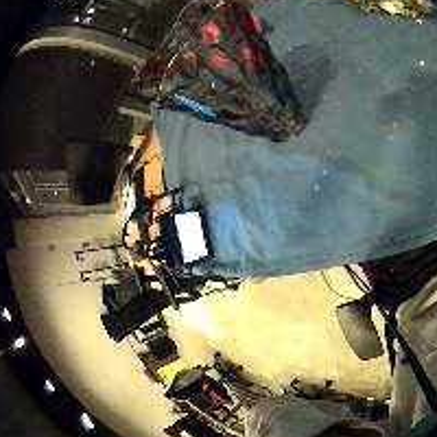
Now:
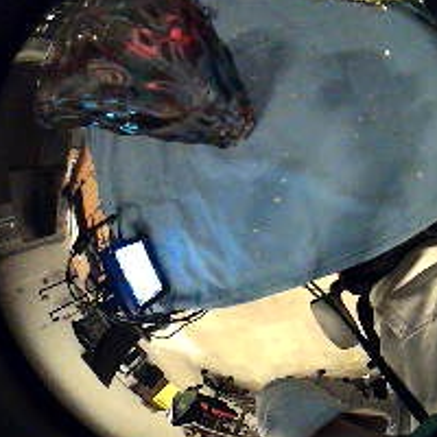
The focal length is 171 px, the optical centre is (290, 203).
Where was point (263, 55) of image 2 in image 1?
[313, 68]
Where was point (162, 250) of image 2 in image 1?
[214, 221]
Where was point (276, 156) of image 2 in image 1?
[321, 153]
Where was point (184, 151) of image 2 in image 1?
[244, 142]
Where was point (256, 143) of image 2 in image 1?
[305, 141]
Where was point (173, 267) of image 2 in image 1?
[220, 237]
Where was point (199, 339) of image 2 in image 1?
[222, 324]
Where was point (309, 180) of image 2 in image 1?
[347, 175]
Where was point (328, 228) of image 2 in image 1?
[359, 220]
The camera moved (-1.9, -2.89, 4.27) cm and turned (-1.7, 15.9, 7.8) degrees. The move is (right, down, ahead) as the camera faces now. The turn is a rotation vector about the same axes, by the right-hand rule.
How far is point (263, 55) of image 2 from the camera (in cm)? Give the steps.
Match in image 1: (313, 68)
Lens distortion: too large to triangulate
Estimated depth ≈ 22.6 cm
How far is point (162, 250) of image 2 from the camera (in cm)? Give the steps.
Match in image 1: (214, 221)
Lens distortion: too large to triangulate
Estimated depth ≈ 29.8 cm
